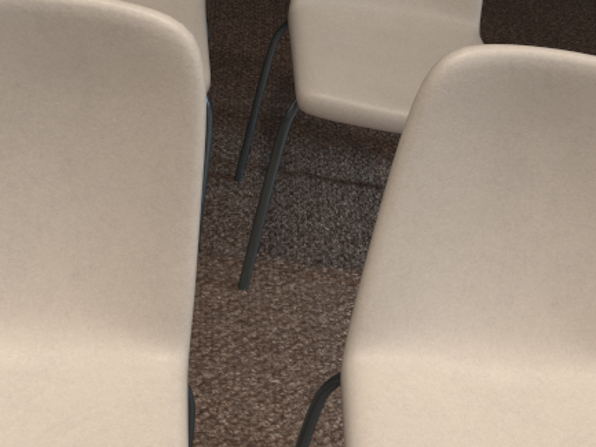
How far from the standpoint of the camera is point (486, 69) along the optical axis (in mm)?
1547

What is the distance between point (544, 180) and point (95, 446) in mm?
651

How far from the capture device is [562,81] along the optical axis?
157cm

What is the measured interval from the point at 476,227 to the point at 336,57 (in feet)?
2.84

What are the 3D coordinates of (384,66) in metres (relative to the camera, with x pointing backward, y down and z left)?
(-2.49, -0.32, -0.17)

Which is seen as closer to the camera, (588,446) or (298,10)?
(588,446)

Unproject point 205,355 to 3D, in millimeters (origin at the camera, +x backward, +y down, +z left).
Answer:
(-2379, 233, 165)

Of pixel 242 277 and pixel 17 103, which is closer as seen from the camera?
pixel 17 103

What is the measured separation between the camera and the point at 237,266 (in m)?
2.62

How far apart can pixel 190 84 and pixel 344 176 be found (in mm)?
1529

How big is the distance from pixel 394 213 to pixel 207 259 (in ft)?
3.49

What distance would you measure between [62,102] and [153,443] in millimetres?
411

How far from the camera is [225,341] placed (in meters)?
2.42

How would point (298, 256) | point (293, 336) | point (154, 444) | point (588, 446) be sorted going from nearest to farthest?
point (154, 444)
point (588, 446)
point (293, 336)
point (298, 256)

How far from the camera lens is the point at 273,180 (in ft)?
7.98

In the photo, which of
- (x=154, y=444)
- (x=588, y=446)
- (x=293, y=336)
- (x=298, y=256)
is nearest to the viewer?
(x=154, y=444)

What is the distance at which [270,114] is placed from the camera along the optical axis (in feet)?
10.5

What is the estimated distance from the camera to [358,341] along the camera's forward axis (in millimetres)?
1666

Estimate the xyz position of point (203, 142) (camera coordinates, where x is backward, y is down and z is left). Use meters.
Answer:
(-1.53, -0.10, 0.12)

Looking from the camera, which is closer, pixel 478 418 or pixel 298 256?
pixel 478 418

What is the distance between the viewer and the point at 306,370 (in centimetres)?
239

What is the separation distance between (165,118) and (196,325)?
98cm

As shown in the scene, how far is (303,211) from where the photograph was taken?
2.84 metres
